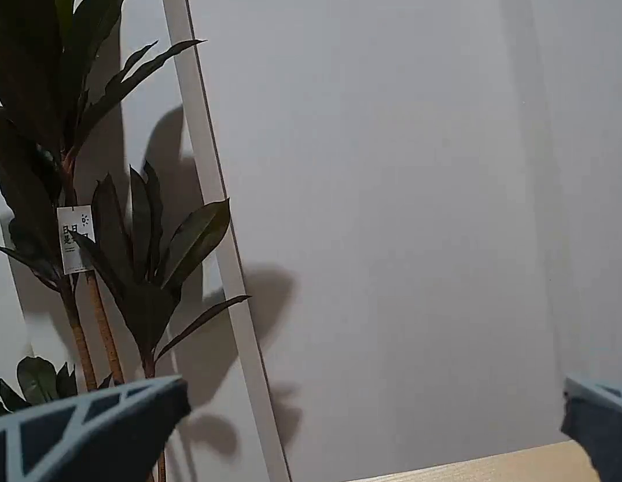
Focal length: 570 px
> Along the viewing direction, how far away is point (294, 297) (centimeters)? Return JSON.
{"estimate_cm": 151.6}
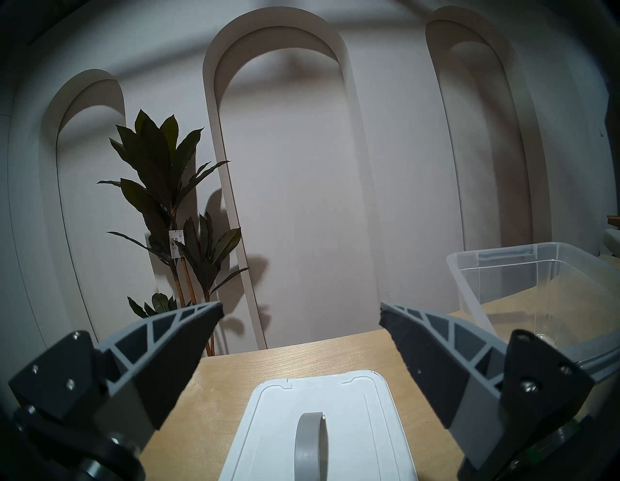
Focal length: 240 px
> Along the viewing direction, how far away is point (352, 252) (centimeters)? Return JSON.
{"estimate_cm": 149.7}
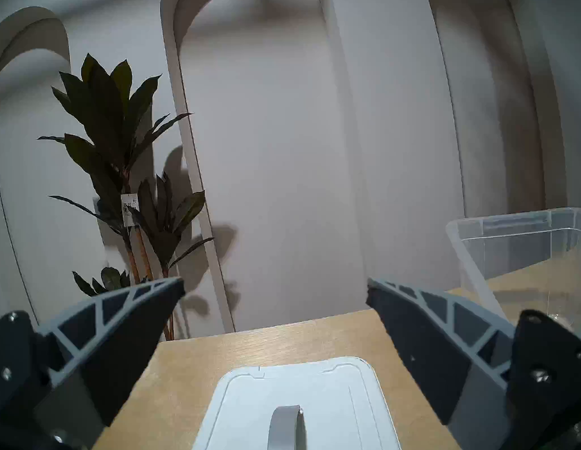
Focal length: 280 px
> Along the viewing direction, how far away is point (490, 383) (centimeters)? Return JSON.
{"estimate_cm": 5.5}
